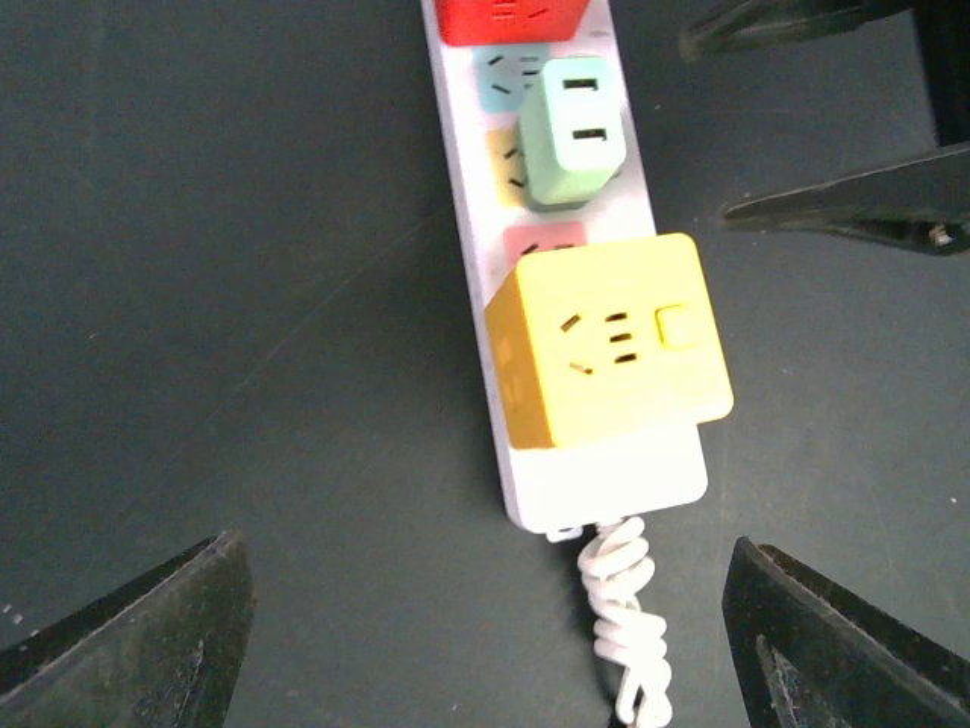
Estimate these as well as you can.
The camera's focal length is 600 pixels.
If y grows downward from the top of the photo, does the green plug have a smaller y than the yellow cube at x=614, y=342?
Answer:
Yes.
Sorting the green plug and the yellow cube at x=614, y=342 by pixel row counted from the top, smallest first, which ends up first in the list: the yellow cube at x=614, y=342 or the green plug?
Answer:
The green plug.
